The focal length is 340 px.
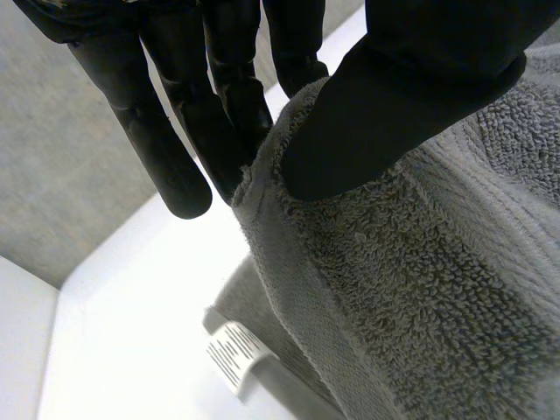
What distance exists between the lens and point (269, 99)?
25.51 inches

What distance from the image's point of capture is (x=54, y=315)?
531 millimetres

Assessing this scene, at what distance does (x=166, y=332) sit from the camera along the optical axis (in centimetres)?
33.0

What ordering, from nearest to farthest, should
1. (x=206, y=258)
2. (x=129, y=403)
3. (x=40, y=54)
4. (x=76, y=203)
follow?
(x=129, y=403), (x=206, y=258), (x=40, y=54), (x=76, y=203)

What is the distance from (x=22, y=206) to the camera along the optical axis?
556mm

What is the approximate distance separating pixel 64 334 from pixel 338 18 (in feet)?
2.422

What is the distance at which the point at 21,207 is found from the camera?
1.824 ft

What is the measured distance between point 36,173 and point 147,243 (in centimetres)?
23.3

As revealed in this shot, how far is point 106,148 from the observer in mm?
585

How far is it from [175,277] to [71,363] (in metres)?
0.165

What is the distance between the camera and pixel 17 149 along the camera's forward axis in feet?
1.738

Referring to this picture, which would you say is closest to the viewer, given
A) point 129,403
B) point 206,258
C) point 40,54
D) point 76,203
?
point 129,403

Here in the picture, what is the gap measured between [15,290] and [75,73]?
1.125ft

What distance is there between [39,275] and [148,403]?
1.479 feet

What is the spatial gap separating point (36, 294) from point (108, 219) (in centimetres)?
16.2

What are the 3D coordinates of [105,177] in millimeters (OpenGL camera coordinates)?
(-307, 63, -599)

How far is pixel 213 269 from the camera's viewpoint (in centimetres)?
35.5

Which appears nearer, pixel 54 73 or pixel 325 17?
pixel 54 73

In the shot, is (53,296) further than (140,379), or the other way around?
(53,296)

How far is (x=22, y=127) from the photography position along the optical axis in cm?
52.3

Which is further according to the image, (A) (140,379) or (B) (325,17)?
(B) (325,17)

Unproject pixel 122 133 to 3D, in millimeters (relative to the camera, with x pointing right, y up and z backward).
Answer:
(-272, 137, -588)

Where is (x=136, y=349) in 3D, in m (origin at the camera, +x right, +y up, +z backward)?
(-0.143, -0.136, -0.340)
